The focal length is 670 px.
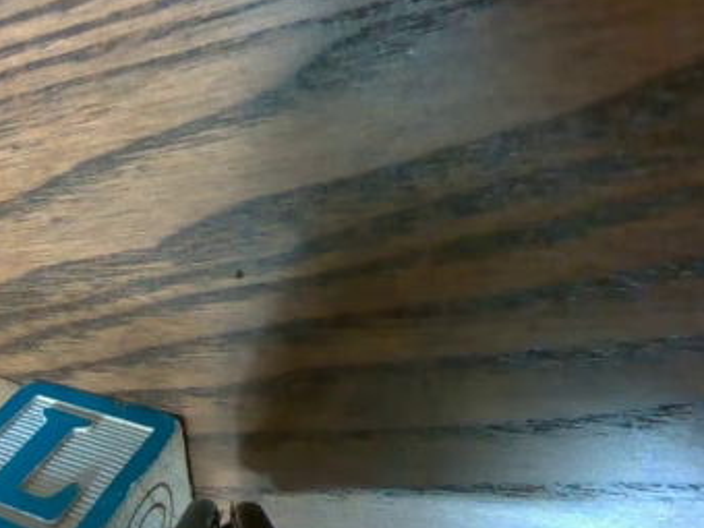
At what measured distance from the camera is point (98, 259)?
9.0 centimetres

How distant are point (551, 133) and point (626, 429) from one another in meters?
0.04

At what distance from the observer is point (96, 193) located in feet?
0.28

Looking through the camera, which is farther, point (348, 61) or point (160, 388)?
point (160, 388)

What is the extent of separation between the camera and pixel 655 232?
0.229 feet

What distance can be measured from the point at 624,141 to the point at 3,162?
75 millimetres

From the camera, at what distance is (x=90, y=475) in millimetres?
88

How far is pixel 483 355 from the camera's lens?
0.08 m

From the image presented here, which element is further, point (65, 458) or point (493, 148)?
point (65, 458)

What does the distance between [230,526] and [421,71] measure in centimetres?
5.7

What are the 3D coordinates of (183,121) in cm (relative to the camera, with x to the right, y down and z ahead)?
(-2.0, -1.7, 7.7)

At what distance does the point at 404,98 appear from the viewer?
70 millimetres

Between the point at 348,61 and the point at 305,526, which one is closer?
the point at 348,61

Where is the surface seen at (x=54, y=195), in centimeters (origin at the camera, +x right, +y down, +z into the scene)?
(-4.1, -1.0, 8.7)

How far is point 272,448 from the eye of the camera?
97 mm

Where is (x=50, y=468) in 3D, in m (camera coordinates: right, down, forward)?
(-0.042, 0.029, 0.088)

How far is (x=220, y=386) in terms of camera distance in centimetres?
9.4

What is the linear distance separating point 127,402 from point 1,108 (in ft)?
0.16

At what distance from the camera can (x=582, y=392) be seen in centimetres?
7.9
